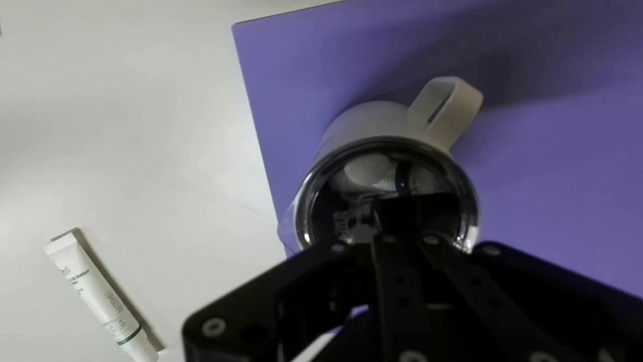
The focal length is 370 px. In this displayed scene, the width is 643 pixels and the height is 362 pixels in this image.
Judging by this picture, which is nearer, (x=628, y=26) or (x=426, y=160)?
(x=426, y=160)

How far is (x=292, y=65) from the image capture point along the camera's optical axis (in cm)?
24.4

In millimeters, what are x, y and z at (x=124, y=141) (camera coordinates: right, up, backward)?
(-150, 32, -278)

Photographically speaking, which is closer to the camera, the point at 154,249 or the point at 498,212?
the point at 498,212

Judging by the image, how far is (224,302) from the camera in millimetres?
94

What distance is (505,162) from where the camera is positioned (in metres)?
0.252

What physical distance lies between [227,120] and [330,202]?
0.410 ft

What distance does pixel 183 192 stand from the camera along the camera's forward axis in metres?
0.290

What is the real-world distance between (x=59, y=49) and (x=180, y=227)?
152 millimetres

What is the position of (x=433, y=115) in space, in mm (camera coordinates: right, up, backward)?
(55, 34, -186)

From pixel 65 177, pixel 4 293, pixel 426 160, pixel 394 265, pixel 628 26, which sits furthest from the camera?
pixel 4 293

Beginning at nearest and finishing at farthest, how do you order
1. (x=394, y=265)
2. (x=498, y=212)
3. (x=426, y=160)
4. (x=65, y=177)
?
(x=394, y=265)
(x=426, y=160)
(x=498, y=212)
(x=65, y=177)

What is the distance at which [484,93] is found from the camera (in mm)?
238

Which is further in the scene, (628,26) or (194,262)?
(194,262)

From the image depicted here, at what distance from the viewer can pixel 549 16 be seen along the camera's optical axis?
219 millimetres

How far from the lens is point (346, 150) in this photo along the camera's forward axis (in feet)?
0.534

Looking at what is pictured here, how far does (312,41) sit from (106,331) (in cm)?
33.2

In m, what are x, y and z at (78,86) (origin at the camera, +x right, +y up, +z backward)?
(-0.177, 0.069, -0.266)

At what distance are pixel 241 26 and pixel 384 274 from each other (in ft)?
0.655

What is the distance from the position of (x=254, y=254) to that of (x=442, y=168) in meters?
0.192

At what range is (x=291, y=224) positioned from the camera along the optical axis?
177 millimetres

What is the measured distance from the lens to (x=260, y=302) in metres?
0.094

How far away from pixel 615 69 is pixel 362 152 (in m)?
0.181
